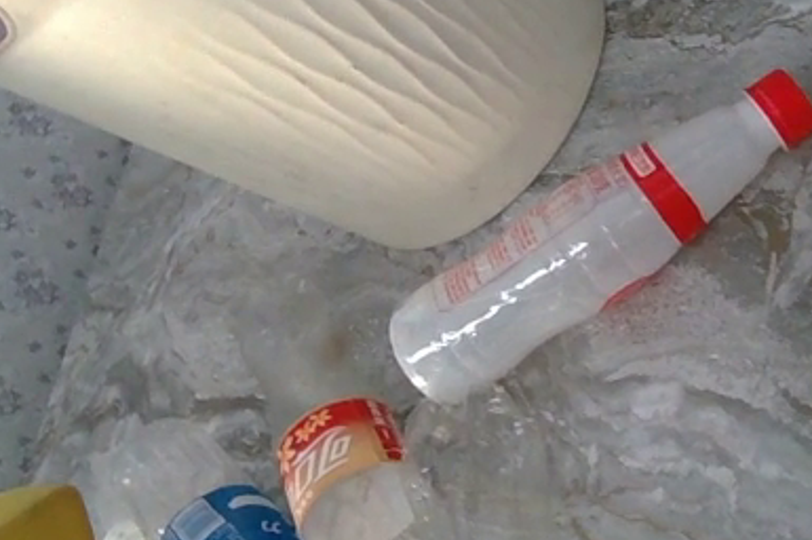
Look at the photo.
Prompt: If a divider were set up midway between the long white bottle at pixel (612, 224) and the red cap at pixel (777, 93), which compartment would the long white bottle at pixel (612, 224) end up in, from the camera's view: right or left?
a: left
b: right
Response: a: left

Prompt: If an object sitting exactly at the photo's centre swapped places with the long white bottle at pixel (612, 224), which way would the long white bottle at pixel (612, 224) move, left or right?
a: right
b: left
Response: b: left

